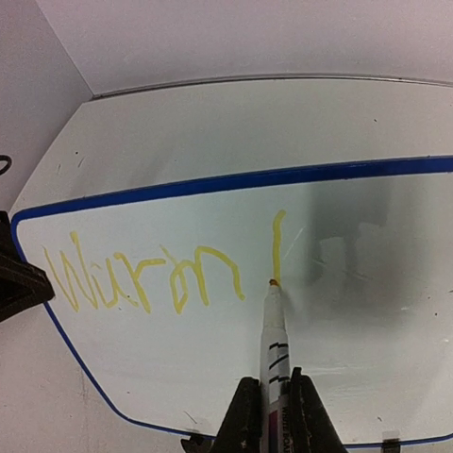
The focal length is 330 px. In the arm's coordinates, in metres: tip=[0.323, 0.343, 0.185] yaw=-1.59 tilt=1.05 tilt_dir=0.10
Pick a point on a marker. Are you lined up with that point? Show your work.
Marker: at (275, 373)
Going straight down, the gripper lands at: (321, 404)
Gap right in the image ≈ -0.001 m
Gap up in the image ≈ 0.005 m
Image right, in the arm's axes = (cos(yaw), sin(yaw)) = (cos(-1.59), sin(-1.59)) = (-0.019, -1.000)
Image up, in the arm's axes = (-sin(yaw), cos(yaw)) = (1.000, -0.019)
Move = gap right × image right + gap up × image up = -0.001 × (-0.019, -1.000) + 0.005 × (1.000, -0.019) = (0.005, 0.001) m
Goal = tip + move = (0.323, 0.343) + (0.005, 0.001) = (0.328, 0.344) m
Distance to move = √(0.005² + 0.001²) = 0.005 m
Lined up (within 0.02 m)? 0.005 < 0.02, so yes
